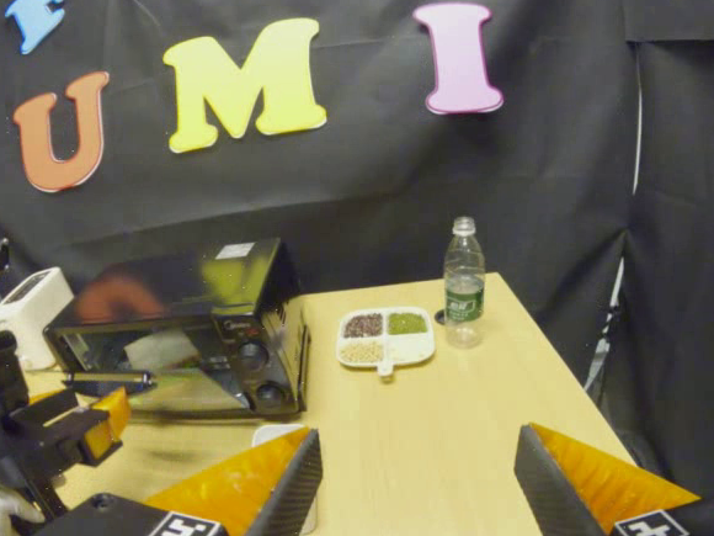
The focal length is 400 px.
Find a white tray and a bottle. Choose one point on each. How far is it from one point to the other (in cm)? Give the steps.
White tray: pixel (406, 348), depth ≈ 61.4 cm
Bottle: pixel (462, 261), depth ≈ 55.8 cm
Offset in the image plane ≈ 16.9 cm
Depth offset = 61.4 - 55.8 = 5.6 cm
Distance = √(offset in the image plane² + depth offset²) = √(16.9² + 5.6²) = 17.8 cm
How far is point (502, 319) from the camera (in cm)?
68.4
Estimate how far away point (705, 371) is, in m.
0.637
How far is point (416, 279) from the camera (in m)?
0.890
